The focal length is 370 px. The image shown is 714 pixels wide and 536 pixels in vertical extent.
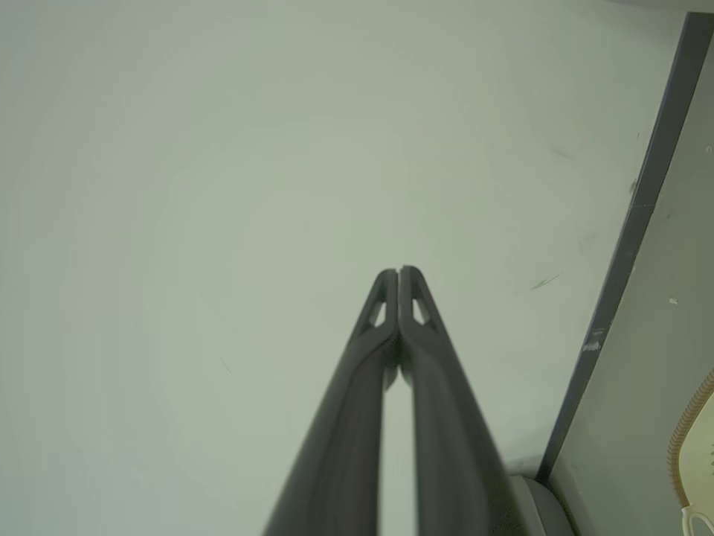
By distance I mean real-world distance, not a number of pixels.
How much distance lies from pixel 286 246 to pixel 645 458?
724 mm

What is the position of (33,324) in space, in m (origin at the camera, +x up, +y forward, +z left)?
(-0.085, 0.568, 0.487)

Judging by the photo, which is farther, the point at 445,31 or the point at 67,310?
the point at 67,310

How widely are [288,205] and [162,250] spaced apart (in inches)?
7.50

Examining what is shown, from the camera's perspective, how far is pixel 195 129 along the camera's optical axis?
0.46 meters

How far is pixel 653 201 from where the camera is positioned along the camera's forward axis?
0.54m

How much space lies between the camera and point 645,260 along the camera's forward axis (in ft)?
1.86

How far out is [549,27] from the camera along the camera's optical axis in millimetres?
433

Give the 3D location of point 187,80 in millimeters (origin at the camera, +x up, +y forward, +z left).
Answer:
(218, 433, 196)

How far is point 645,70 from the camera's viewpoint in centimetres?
46.8

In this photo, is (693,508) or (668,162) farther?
(668,162)

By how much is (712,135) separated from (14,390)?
111.1cm

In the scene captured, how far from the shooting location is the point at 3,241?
1.641 feet

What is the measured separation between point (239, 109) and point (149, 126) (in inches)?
4.30

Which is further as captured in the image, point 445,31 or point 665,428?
point 665,428

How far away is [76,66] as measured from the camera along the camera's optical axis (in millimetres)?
411

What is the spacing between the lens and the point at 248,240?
0.54 meters

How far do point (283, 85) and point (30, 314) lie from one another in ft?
1.65

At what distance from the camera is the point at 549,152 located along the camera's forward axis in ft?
1.74

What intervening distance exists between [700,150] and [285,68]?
54.2 centimetres

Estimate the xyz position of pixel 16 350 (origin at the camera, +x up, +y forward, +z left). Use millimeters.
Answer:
(-129, 589, 533)
